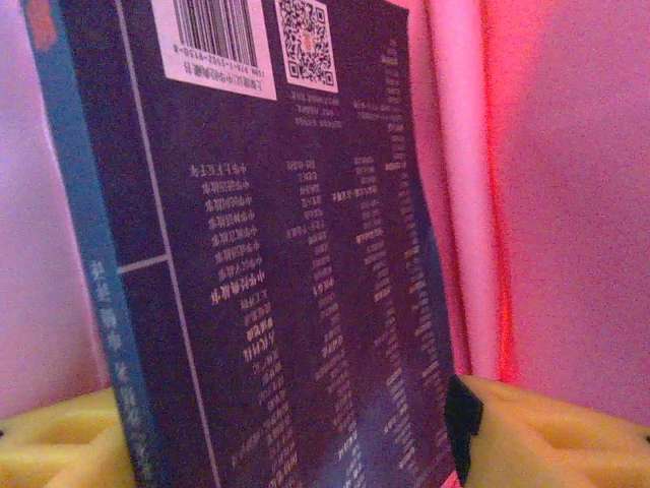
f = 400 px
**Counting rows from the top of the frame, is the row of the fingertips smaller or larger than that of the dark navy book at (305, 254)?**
Larger

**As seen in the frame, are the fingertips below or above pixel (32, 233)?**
Below

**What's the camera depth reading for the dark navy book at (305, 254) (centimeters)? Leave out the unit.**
9.1

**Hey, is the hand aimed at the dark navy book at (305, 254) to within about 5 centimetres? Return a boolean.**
True

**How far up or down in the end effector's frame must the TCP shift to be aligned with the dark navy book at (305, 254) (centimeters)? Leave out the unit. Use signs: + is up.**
3.0

